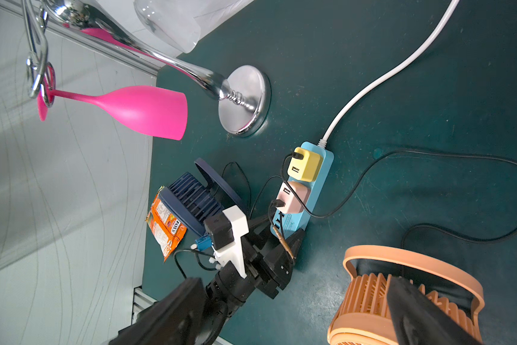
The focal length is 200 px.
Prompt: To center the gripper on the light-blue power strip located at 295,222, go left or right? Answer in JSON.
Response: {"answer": "right"}

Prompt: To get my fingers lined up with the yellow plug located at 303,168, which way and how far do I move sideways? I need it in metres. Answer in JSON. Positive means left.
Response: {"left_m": -0.022}

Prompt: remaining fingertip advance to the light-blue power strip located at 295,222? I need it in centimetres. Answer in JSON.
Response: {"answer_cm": 20.4}

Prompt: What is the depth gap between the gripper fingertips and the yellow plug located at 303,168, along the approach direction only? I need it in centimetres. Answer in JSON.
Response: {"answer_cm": 20.3}

